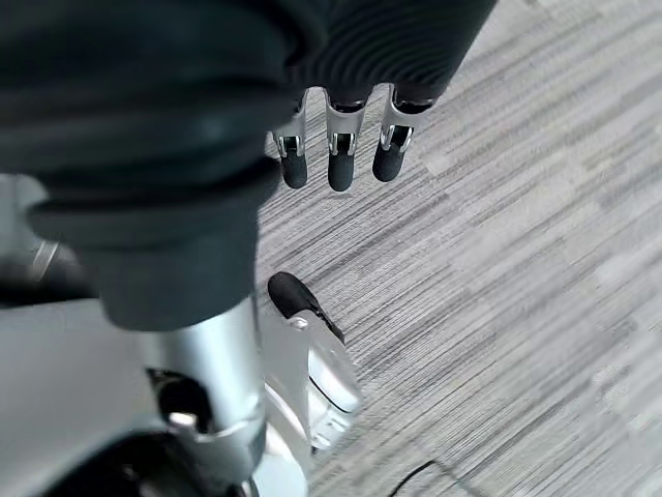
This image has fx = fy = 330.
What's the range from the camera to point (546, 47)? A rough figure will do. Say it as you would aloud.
six hundred sixty-five millimetres

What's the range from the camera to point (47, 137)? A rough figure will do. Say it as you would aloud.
fifty-six millimetres

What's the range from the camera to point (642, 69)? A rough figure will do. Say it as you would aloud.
six hundred sixty-nine millimetres

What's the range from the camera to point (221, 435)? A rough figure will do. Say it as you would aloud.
one hundred twelve millimetres

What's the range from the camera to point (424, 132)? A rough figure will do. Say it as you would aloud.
six hundred forty-two millimetres

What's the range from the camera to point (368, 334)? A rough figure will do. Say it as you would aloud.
five hundred ninety millimetres

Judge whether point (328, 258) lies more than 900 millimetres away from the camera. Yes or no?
no

